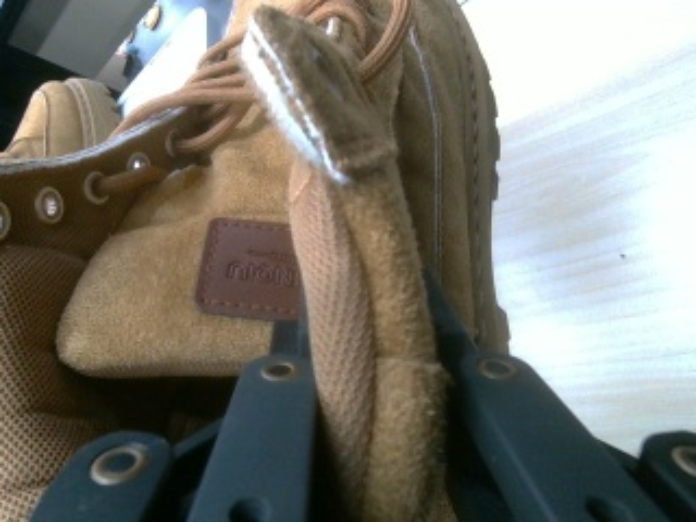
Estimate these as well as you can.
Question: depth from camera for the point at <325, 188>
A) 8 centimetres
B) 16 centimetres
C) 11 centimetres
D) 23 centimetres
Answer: A

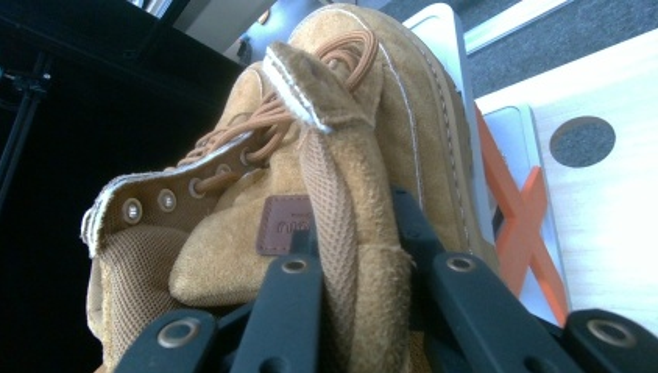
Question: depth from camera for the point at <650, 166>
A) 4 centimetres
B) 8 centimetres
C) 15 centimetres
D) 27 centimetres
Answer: D

